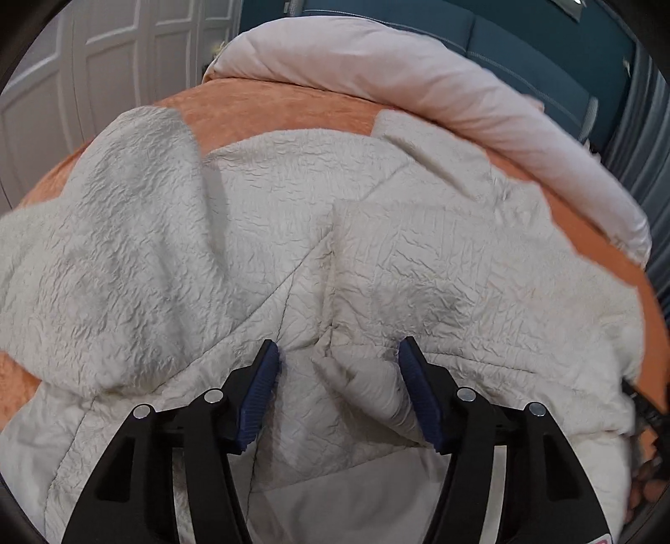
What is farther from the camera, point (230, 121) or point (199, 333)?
point (230, 121)

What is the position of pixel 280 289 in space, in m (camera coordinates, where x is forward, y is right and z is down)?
(0.123, -0.027, 0.004)

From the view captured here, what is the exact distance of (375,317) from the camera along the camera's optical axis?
114mm

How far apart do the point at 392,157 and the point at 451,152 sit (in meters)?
0.066

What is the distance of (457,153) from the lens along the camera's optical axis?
8.22 inches

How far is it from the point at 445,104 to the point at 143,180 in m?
0.584

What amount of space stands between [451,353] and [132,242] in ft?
0.537

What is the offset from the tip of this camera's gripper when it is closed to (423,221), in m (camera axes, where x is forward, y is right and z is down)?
(0.005, 0.048, -0.068)

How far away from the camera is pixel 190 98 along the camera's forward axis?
1.190 feet

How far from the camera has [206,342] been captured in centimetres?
9.8

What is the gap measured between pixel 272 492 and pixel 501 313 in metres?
0.143

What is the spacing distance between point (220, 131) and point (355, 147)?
19.6 centimetres

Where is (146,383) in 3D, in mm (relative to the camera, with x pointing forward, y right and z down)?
(79, -79, 42)

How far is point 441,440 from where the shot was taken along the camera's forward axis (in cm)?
5.9

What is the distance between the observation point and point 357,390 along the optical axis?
0.095 m

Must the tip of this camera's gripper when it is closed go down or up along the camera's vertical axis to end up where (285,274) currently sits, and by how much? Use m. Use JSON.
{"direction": "up", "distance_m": 0.038}

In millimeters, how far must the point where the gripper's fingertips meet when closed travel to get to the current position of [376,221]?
69

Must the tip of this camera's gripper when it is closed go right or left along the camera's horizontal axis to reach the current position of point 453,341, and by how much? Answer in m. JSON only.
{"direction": "right", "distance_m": 0.057}

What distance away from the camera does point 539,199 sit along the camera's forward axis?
0.236 metres

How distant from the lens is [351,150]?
0.192m

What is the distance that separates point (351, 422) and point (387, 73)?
618 mm

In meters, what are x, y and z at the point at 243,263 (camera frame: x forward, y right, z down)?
(0.127, -0.048, -0.009)

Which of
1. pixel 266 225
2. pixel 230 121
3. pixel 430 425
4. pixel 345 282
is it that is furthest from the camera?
pixel 230 121

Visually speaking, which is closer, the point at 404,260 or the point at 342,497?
the point at 342,497

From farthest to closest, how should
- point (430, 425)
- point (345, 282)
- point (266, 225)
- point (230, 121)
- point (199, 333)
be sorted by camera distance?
point (230, 121) → point (266, 225) → point (345, 282) → point (199, 333) → point (430, 425)

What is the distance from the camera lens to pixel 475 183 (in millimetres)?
199
